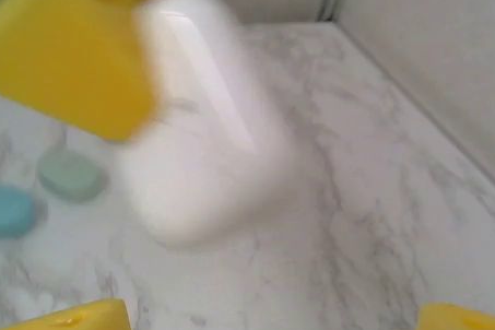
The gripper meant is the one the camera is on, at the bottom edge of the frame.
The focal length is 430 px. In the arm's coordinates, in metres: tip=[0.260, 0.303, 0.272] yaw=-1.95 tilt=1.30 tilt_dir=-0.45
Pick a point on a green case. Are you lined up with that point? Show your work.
Green case: pixel (68, 175)
Where the gripper would land if lowered vertically: below the image
Error right in the image ≈ -0.139 m
Error up in the image ≈ 0.238 m
Image right, in the arm's axes = (cos(yaw), sin(yaw)) = (cos(-1.95), sin(-1.95)) = (-0.370, -0.929)
Image up, in the arm's axes = (-sin(yaw), cos(yaw)) = (0.929, -0.370)
Move = error right × image right + error up × image up = -0.139 × (-0.370, -0.929) + 0.238 × (0.929, -0.370) = (0.273, 0.041) m
New position = tip + move = (0.260, 0.303) + (0.273, 0.041) = (0.533, 0.344) m
Distance to move = √(0.273² + 0.041²) = 0.276 m
Lined up (within 0.02 m)? 0.276 ≥ 0.02, so no
